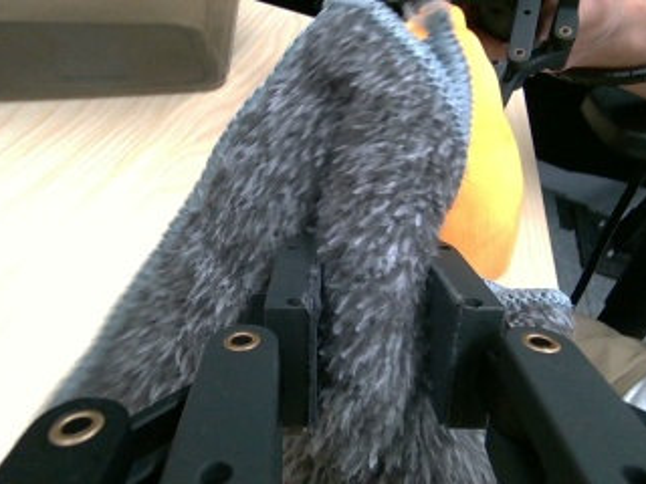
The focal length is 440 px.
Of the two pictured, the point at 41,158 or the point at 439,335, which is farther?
the point at 41,158

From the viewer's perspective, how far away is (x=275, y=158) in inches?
3.96

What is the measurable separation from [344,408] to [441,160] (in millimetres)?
52

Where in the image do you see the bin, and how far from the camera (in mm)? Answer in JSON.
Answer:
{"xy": [79, 47], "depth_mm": 288}

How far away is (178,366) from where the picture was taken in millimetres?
95

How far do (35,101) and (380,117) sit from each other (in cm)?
30.6

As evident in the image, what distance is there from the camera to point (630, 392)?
34.4 centimetres

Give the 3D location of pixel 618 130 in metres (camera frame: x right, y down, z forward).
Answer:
(0.230, -0.087, 0.338)

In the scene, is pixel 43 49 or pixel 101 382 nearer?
pixel 101 382

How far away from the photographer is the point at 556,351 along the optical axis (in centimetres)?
6.7

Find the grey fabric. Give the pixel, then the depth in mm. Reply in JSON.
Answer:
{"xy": [342, 172], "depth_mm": 94}

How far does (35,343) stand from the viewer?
19.0 centimetres

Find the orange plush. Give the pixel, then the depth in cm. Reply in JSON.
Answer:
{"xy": [483, 172], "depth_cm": 14.5}

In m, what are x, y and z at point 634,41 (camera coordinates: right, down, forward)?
(0.220, -0.142, 0.305)

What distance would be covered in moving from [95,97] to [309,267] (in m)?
0.303

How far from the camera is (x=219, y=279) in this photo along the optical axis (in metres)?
0.098

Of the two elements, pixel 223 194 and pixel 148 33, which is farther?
pixel 148 33

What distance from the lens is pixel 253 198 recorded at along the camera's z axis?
0.099m

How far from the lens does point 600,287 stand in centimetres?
126.2

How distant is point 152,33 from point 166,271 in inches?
10.32
